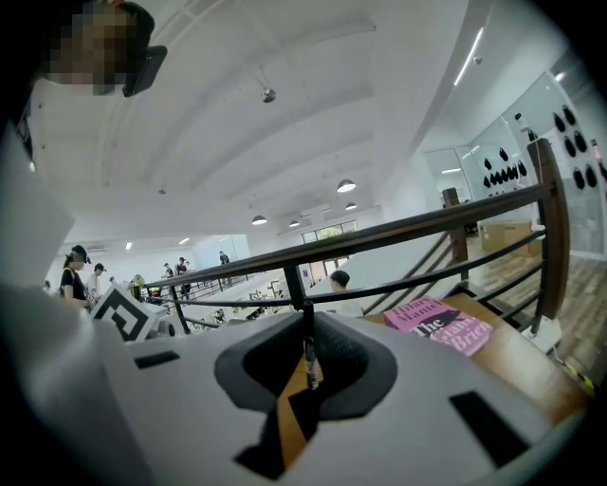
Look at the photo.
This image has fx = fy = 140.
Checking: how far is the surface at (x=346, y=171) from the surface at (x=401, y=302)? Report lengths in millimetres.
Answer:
4107 mm.
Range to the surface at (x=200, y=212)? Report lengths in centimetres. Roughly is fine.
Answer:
375 cm.
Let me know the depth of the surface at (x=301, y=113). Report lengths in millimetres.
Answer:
2391 mm.
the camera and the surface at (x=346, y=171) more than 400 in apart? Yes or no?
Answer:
No.
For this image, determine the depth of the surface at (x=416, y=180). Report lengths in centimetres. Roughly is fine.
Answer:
242 cm.
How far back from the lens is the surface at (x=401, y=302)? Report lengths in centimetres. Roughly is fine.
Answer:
157 cm.
